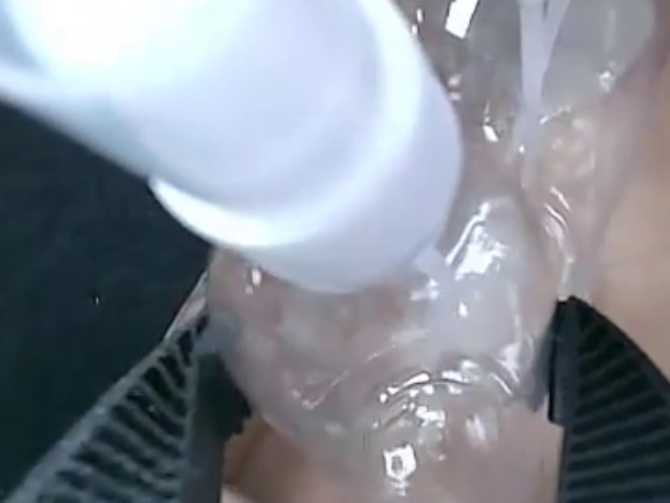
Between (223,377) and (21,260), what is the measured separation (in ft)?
0.371

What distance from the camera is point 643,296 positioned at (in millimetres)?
181

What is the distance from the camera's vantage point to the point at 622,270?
184 mm

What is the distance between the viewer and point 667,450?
94 mm

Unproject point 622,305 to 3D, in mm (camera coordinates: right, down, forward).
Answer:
(62, 12, 181)

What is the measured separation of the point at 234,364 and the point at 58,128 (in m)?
0.135

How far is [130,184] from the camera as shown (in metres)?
0.214

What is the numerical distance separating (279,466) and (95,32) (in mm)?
137

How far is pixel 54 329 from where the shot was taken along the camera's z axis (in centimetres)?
20.0

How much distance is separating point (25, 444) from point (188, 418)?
3.98 inches

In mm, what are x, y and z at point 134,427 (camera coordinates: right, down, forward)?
(-24, 21, 101)

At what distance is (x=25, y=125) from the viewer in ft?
0.740

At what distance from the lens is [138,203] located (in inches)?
8.30

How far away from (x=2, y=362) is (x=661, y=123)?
16.4 cm

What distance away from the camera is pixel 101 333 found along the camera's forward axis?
0.647 ft

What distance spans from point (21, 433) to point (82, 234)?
0.159 ft

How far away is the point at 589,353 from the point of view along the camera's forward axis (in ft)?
0.366

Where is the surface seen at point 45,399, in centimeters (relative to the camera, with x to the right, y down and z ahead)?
(-6.4, 3.3, 19.2)
